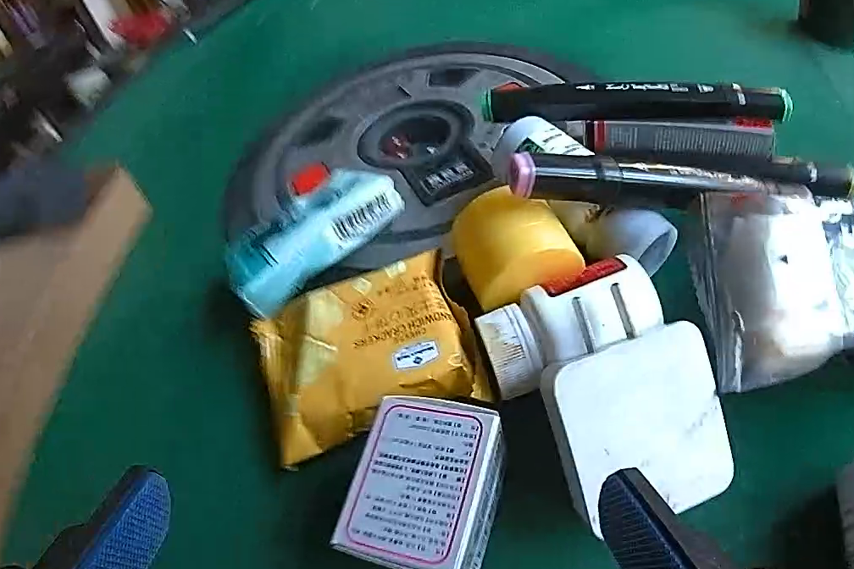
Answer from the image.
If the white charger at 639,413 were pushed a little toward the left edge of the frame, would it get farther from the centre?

no

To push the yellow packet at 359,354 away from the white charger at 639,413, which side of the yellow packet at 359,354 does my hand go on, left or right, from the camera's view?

right

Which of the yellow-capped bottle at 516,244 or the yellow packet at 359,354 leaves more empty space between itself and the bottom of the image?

the yellow-capped bottle

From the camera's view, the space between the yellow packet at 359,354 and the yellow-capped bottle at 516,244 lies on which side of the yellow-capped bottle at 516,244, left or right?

left

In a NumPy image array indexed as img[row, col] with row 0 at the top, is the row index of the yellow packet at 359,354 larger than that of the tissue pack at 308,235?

yes

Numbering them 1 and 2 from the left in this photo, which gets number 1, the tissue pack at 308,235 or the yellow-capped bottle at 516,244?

the tissue pack

